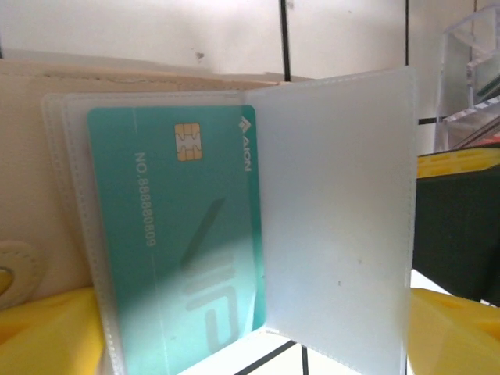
> Starting from the current fingertip position, how should the arm move in the gripper frame to reach the teal credit card near x=176, y=234 in millimetres?
24 mm to the left, 18 mm up, 10 mm forward
> up/down in my cam frame to face the frosted sleeve page near x=336, y=211
up
> Looking at the image, is the frosted sleeve page near x=336, y=211 situated on the gripper's left or right?
right
> Compute the distance along the gripper's forward axis from the finger tips to the frosted sleeve page near x=336, y=211. Measure in millimetres.
13 mm
